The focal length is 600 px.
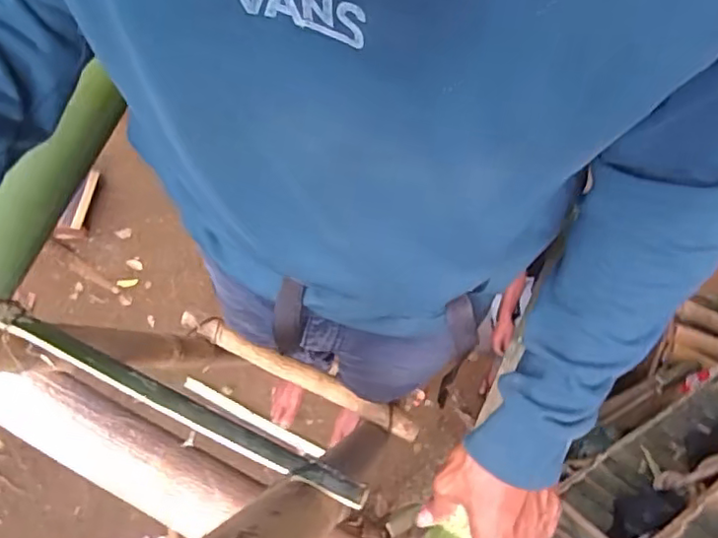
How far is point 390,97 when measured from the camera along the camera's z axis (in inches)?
9.93

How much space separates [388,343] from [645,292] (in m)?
0.270

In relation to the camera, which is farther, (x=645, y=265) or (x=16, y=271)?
(x=16, y=271)

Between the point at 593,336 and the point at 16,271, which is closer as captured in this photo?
the point at 593,336

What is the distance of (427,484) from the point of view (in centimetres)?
247.5

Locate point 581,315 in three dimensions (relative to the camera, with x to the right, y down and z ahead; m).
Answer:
(0.144, 0.030, 0.390)

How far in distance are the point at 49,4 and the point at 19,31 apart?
0.026 m

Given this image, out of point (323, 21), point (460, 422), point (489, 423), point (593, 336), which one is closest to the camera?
point (323, 21)

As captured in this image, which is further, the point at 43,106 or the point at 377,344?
the point at 377,344

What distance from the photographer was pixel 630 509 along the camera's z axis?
138.5 cm

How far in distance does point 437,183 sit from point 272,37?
10.3 cm

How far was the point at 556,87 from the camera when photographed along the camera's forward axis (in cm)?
23.4

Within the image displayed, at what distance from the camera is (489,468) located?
1.445 feet

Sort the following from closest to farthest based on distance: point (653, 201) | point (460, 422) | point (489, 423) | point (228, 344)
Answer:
point (653, 201), point (489, 423), point (228, 344), point (460, 422)

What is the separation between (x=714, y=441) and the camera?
144.8cm

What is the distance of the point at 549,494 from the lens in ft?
1.512

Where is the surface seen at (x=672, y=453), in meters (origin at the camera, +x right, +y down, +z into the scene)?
(0.746, 0.441, 1.438)

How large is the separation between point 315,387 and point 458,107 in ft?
2.262

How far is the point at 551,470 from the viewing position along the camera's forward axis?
0.450m

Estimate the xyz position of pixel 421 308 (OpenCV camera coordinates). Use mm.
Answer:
(48, 30, 457)

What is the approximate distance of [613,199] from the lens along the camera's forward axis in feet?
1.193

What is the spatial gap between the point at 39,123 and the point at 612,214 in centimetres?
37.2

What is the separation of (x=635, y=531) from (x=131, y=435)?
1.234 metres
